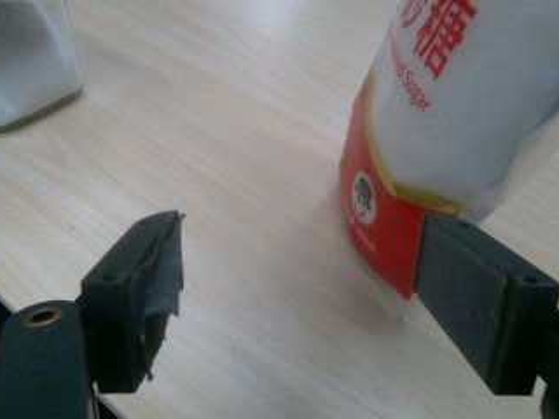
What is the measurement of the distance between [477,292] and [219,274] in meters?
0.116

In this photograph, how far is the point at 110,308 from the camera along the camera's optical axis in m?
0.064

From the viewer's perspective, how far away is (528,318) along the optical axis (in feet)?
0.228

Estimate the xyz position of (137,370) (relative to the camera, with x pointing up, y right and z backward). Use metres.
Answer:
(-0.030, -0.026, -0.069)

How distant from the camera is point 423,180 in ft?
0.423

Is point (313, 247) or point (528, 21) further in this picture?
point (313, 247)

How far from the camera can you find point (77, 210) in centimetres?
18.1

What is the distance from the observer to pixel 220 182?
0.209 m

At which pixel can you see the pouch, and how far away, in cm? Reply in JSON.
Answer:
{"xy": [453, 112], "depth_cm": 11.2}

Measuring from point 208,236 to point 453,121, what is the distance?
0.386ft

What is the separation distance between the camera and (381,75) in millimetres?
150

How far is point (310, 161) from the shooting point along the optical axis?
0.232m

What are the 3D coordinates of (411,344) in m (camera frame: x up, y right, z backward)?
(-0.058, 0.056, -0.164)

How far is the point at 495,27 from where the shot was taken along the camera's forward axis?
0.097 meters

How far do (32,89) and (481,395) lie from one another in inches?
10.56

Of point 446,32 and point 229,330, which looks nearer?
point 446,32

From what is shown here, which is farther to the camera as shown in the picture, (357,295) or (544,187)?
(544,187)

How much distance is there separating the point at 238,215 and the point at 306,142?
7.7 centimetres
